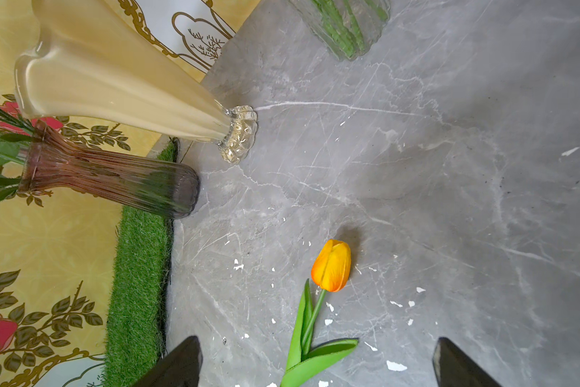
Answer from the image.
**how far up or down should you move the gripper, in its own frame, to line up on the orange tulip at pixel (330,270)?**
Down by 2.2 inches

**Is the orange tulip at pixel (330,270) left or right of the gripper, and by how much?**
Right by 0.6 inches

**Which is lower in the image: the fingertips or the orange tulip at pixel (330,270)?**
The fingertips

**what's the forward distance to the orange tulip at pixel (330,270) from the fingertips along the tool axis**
4.4 inches

